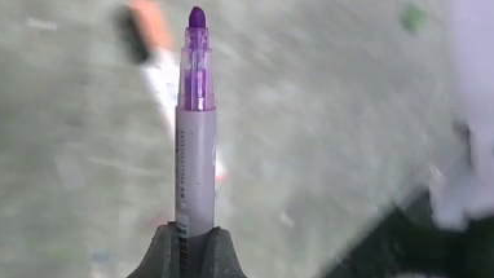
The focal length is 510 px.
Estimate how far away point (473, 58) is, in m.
0.714
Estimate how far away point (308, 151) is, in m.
0.432
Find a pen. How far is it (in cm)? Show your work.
Location: (194, 114)
Edges: (176, 178), (214, 178)
Apparent span = 214 - 176 = 38 px
Real span ≈ 1.0 cm
Distance = focal length · real span / apparent span = 510 · 1.0 / 38 = 13.4 cm
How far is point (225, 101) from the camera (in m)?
0.349
